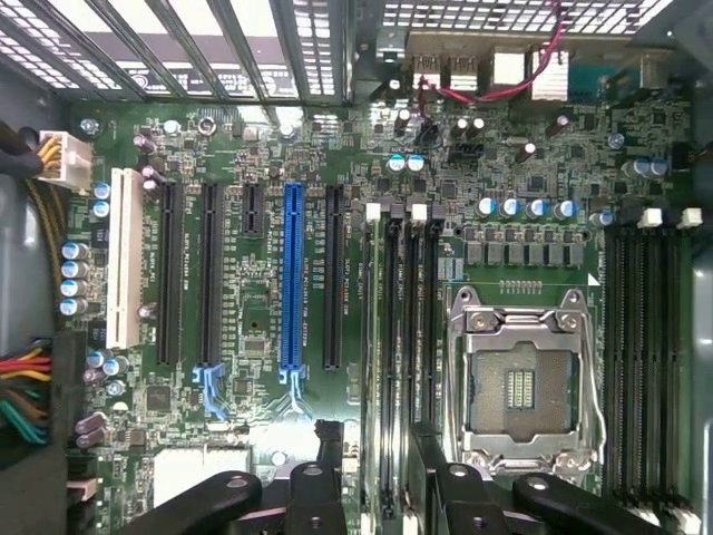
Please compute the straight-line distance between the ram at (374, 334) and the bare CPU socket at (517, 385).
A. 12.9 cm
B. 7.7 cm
B. 7.7 cm
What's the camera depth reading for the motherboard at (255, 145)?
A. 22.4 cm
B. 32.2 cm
A. 22.4 cm
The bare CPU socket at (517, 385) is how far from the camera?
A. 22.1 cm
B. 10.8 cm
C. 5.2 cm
A. 22.1 cm
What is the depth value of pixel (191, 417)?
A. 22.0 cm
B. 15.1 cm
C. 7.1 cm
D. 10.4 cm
A. 22.0 cm
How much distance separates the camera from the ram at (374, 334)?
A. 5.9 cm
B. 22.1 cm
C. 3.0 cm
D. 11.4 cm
B. 22.1 cm
